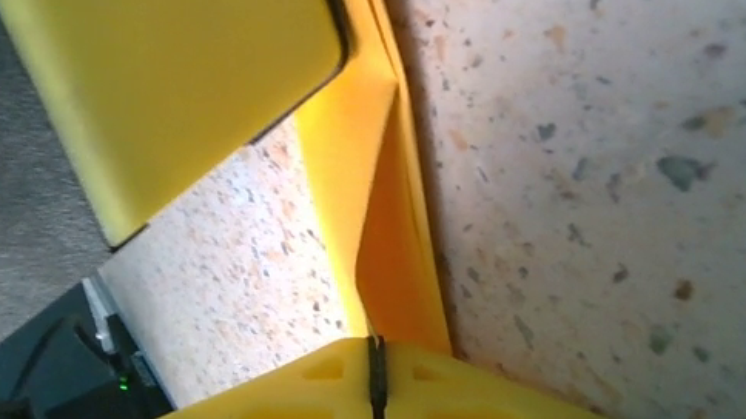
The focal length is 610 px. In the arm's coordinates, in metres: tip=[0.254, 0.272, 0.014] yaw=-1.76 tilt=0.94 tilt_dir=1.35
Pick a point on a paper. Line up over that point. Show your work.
Paper: pixel (392, 219)
Where the gripper would land: (426, 345)
Offset right in the image ≈ -0.002 m
Offset up in the image ≈ 0.025 m
Image right, in the arm's axes = (cos(yaw), sin(yaw)) = (cos(-1.76), sin(-1.76)) = (-0.188, -0.982)
Image up, in the arm's axes = (-sin(yaw), cos(yaw)) = (0.982, -0.188)
Move = offset right · image right + offset up · image up = -0.002 · (-0.188, -0.982) + 0.025 · (0.982, -0.188) = (0.025, -0.003) m
Goal = tip + move = (0.254, 0.272) + (0.025, -0.003) = (0.279, 0.269) m
Length of the move = √(0.025² + (-0.003)²) = 0.025 m
Lined up before the move (within 0.02 m)? 0.025 ≥ 0.02, so no
